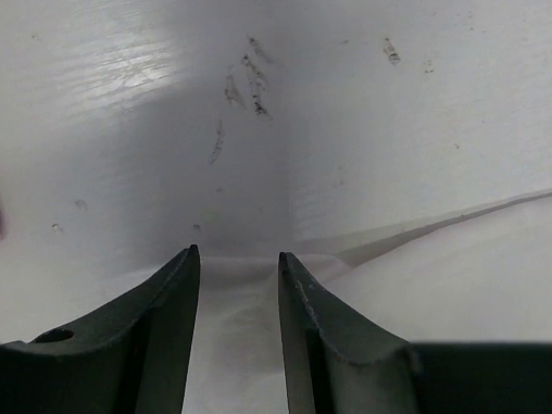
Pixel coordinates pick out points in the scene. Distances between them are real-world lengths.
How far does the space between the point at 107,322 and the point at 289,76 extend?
9.5 cm

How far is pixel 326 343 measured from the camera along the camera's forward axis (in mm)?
70

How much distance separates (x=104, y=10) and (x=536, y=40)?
142 mm

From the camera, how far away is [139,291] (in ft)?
0.332

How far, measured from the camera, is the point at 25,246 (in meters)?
0.147

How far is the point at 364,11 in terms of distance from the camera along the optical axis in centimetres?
13.6

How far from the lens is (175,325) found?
108 millimetres

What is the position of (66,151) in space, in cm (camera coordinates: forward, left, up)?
(13.8, 7.0, 1.8)

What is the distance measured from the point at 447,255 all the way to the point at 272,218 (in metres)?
0.074

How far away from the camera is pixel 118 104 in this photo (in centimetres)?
13.5

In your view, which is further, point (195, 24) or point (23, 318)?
point (23, 318)

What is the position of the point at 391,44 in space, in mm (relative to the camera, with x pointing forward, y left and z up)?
(141, -38, 53)

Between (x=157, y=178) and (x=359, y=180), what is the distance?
72 mm

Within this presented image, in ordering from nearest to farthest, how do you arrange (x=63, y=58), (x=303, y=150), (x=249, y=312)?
(x=63, y=58) → (x=303, y=150) → (x=249, y=312)

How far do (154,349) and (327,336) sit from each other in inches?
1.42

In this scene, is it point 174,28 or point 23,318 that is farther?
point 23,318

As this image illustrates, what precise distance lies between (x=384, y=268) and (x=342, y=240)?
0.022 m

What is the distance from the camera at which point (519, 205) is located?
171 millimetres

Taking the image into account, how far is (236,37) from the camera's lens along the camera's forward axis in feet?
0.437

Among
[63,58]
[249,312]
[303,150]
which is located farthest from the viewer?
[249,312]

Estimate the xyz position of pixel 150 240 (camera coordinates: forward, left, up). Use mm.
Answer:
(153, 46, -12)

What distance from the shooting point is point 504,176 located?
16.5 cm

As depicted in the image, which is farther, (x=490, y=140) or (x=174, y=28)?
(x=490, y=140)
